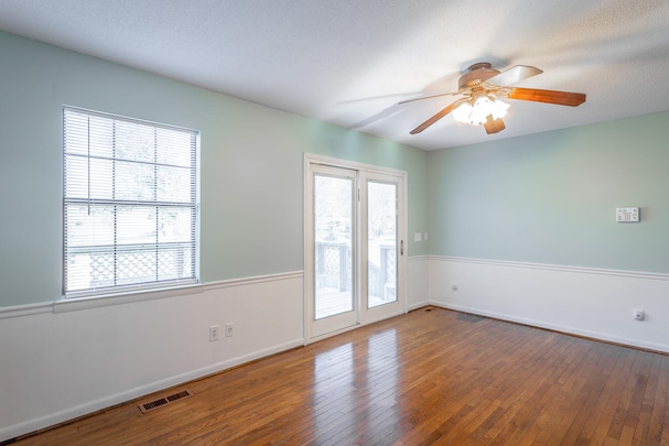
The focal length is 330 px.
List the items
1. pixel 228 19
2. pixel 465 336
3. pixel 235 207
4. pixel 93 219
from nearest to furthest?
pixel 228 19 < pixel 93 219 < pixel 235 207 < pixel 465 336

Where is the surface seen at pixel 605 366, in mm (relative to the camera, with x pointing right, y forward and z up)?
(2615, 3161, -1379)

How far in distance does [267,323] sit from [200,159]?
1751 millimetres

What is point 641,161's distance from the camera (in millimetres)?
3604

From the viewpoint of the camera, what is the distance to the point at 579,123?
3918 mm

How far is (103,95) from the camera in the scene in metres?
2.50

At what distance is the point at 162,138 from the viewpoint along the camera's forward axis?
283 centimetres

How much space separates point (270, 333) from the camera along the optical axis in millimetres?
3469

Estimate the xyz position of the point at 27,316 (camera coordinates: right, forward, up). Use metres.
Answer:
(-2.03, 2.23, -0.62)

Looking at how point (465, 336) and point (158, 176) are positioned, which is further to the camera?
point (465, 336)

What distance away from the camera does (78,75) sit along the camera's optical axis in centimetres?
241

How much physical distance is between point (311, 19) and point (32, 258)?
2.40 m

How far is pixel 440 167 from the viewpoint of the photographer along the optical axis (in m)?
5.35

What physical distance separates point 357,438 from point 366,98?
2.79 metres

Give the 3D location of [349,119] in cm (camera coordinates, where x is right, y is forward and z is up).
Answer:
(18, 382, 120)

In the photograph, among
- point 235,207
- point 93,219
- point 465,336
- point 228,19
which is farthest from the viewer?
point 465,336

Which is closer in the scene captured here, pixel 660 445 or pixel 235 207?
pixel 660 445

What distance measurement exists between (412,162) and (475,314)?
2486mm

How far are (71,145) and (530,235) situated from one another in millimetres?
5019

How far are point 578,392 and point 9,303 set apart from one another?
13.8ft

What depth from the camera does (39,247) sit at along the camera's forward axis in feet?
7.45

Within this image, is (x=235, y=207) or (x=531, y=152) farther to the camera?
(x=531, y=152)

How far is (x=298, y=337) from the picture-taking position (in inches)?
145
